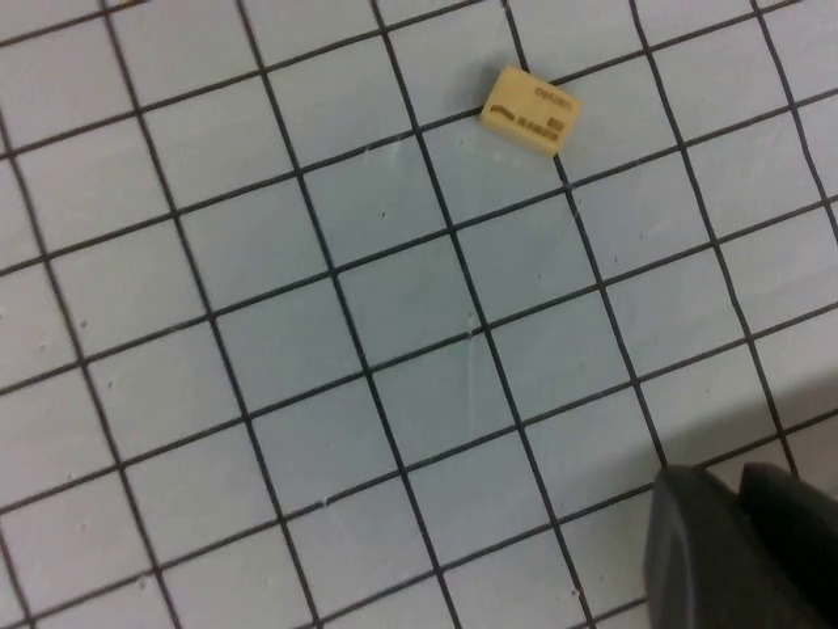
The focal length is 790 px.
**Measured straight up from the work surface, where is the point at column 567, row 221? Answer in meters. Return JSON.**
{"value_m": 0.000}

